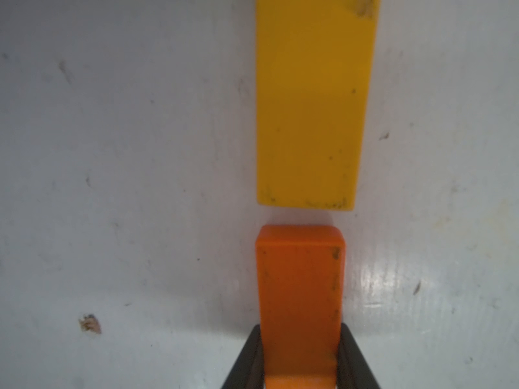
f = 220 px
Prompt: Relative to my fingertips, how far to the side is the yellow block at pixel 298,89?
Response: Right 3 mm.

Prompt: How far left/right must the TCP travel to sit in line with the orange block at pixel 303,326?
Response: Right 6 mm.

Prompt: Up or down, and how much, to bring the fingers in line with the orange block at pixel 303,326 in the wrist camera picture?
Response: Up 20 mm.

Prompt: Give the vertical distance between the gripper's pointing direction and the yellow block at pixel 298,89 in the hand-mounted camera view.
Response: Up 88 mm.

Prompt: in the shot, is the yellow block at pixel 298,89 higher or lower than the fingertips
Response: Higher.

